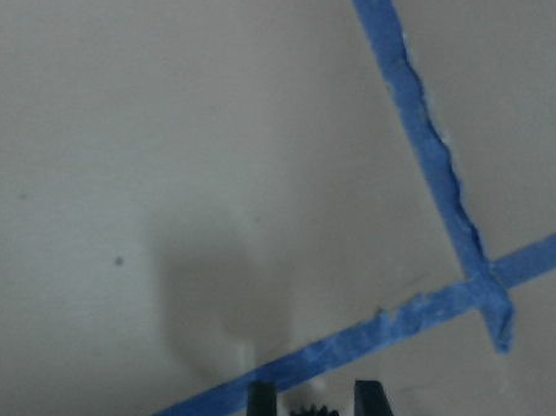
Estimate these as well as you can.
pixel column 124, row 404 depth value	167 millimeters
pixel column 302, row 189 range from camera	160 millimeters
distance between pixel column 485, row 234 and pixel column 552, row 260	22 millimeters
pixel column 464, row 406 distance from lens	173 millimeters
